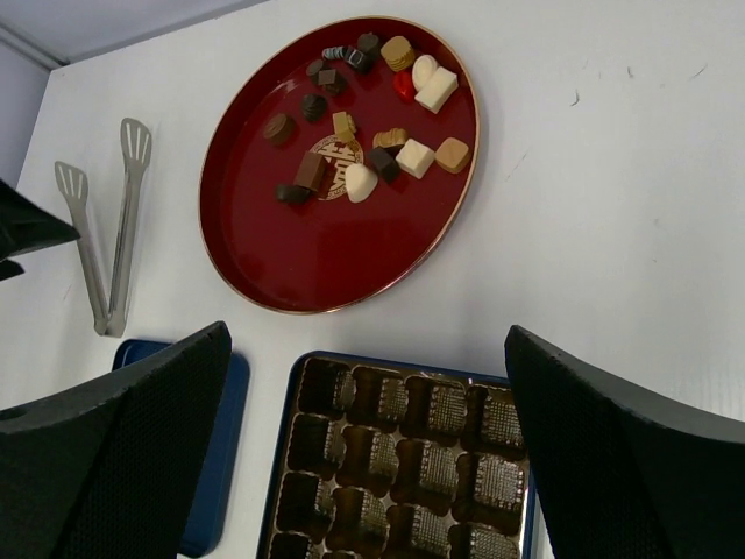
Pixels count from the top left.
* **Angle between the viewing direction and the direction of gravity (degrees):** 29
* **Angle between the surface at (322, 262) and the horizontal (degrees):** 2
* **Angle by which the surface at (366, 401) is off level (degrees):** 81
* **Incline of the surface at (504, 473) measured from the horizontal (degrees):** 3
